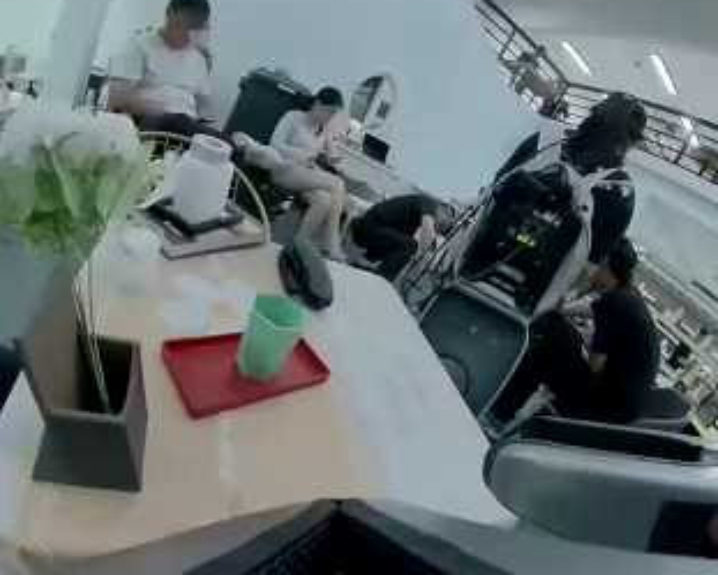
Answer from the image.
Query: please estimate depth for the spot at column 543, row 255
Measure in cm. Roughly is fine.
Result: 101 cm
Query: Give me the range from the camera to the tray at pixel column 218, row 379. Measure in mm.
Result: 362 mm
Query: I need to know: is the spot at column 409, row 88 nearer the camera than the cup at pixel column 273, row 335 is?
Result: no
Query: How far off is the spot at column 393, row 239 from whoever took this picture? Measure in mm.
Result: 2511 mm
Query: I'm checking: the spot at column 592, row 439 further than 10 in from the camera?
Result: no
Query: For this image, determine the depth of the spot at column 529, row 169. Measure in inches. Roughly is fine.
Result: 40 in
